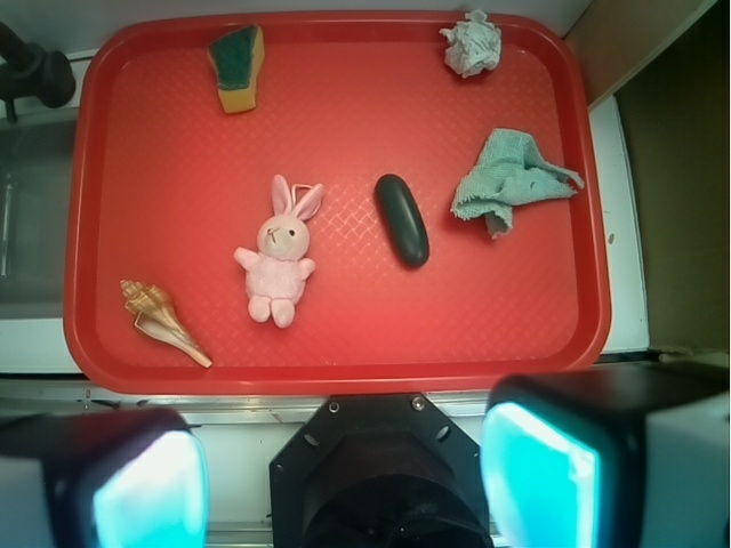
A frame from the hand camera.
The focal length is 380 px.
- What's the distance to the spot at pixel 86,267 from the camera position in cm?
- 29.6 cm
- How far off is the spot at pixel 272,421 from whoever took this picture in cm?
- 30.2 cm
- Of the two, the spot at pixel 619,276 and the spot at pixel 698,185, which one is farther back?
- The spot at pixel 619,276
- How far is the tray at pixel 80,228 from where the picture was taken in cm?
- 29.3 cm
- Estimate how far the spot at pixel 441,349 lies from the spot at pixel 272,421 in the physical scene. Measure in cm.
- 14.8 cm
